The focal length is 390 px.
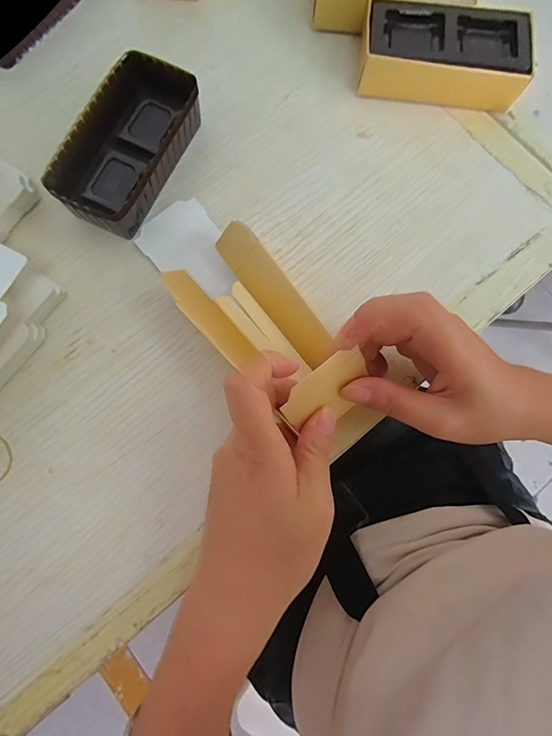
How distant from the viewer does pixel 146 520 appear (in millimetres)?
236

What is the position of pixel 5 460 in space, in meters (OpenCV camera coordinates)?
(-0.168, 0.058, 0.240)

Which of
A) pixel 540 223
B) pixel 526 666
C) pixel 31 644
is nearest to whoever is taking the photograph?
pixel 526 666

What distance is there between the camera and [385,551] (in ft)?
1.087

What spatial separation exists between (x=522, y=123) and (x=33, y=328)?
1.242 feet

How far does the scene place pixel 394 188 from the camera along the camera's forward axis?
0.283 metres

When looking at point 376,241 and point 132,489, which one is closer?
point 132,489

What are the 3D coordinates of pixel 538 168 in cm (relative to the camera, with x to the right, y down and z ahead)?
(19.3, -14.7, 29.1)

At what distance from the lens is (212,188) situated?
0.283 m

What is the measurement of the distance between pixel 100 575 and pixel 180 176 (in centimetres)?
26.9

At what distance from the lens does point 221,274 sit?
261mm

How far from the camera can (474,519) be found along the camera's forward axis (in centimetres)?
34.5

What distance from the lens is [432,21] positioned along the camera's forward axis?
27.9cm

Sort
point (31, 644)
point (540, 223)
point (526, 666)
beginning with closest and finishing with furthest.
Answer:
point (526, 666) → point (31, 644) → point (540, 223)

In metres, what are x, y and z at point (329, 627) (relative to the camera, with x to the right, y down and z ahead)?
(0.044, 0.215, 0.323)

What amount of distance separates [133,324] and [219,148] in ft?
0.477

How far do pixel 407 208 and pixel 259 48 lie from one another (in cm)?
17.3

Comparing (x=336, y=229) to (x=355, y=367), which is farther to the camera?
(x=336, y=229)

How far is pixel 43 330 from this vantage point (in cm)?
25.3

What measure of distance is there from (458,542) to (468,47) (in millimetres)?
370

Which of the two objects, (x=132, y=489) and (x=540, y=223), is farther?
(x=540, y=223)

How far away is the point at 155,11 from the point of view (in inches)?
12.06

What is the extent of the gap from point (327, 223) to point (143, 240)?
129 millimetres
